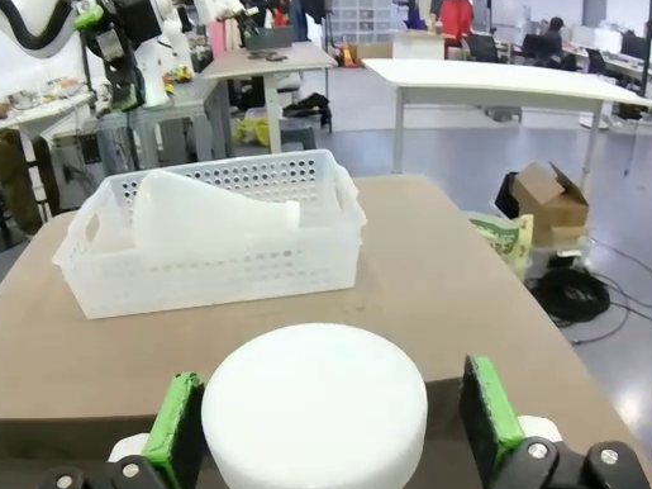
Distance between pixel (214,256) and pixel (557,8) please
Measure in millimetres.

6851 millimetres

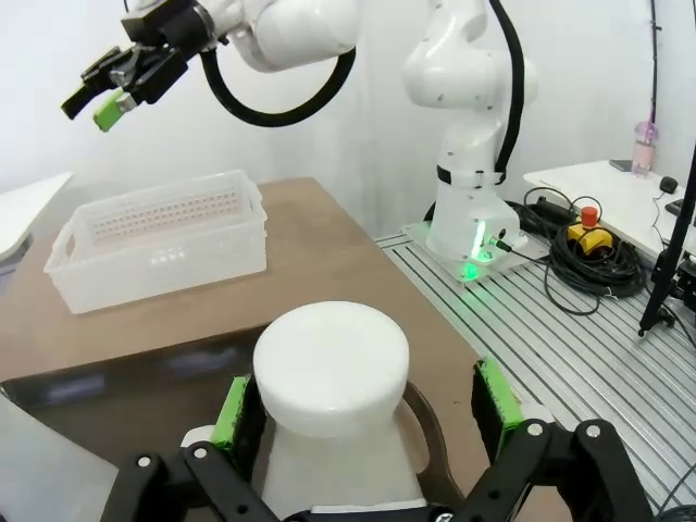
Distance between pixel (619,81) and pixel (596,181) please
Measure in millimetres.

936 millimetres

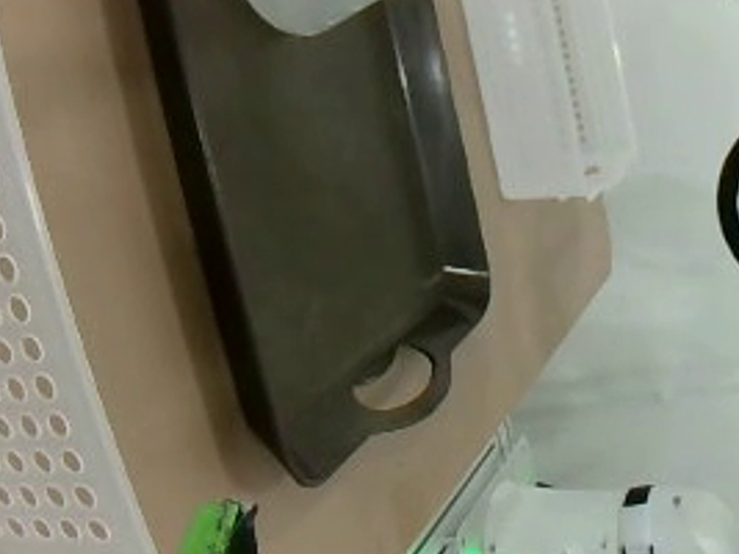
Distance between pixel (358,486) and pixel (250,472) please
Measure in millimetres.

102 millimetres

